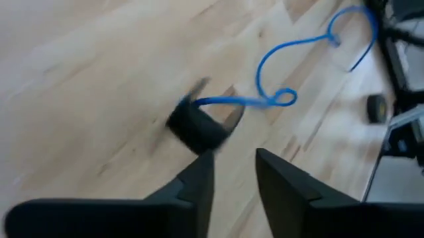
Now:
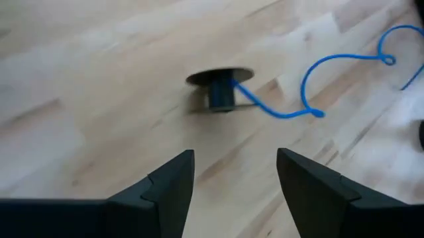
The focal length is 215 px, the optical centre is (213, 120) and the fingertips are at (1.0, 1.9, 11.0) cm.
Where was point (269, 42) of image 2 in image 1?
[222, 45]
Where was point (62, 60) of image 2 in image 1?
out of view
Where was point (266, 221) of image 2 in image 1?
[245, 224]
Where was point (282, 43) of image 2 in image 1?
[236, 44]
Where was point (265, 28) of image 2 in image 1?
[216, 29]
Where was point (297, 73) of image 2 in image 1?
[253, 72]
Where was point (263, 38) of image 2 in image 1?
[214, 40]
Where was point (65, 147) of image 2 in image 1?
out of view
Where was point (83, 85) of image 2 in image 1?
out of view
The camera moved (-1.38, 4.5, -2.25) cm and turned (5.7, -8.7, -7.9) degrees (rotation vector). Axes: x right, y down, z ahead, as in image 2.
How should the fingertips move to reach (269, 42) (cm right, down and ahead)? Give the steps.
In image 1: (222, 45)
Lens distortion: small
Without the rotation = (222, 45) rotated by (-5.7, 8.7, 7.9) degrees = (263, 71)
Parallax in y = 71 − 42 = 29 px
Pixels from centre = 71 − 120 = -49 px
Depth = (focal length × move down − pixels from centre × move ahead) / parallax = (215 × 4.5 − (-49) × (-2.25)) / 29 = (967.5 − 110.25) / 29 = 857.25 / 29 = 29.6 cm
Right of the camera = (x − centre x) × depth / focal length = (269 − 213) × 29.6 / 215 = 7.7 cm
Down from the camera = (y − centre y) × depth / focal length = (42 − 120) × 29.6 / 215 = -10.7 cm
From the fingertips = (right, down, depth) − fingertips = (7.7, -10.7, 29.6) − (1.0, 1.9, 11.0) = (6.7, -12.6, 18.6) cm
Between the fingers? no
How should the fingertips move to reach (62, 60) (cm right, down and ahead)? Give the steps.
In image 1: out of view, so can't triangulate
Estimated depth ≈ 18.7 cm
Right of the camera ≈ -13.3 cm
Down from the camera ≈ -5.3 cm
From the fingertips = (right, down, depth) − fingertips = (-13.3, -5.3, 18.7) − (1.0, 1.9, 11.0) = (-14.3, -7.2, 7.7) cm
Between the fingers? no
